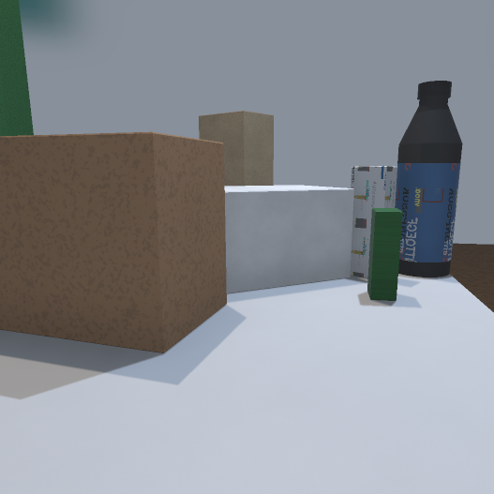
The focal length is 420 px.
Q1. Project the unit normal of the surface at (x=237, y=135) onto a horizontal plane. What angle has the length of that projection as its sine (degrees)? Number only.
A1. 90

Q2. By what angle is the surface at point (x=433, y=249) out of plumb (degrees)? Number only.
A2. 0

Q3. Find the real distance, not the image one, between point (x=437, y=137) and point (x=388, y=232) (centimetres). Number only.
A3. 13

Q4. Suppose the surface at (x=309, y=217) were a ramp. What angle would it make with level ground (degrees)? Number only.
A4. 90

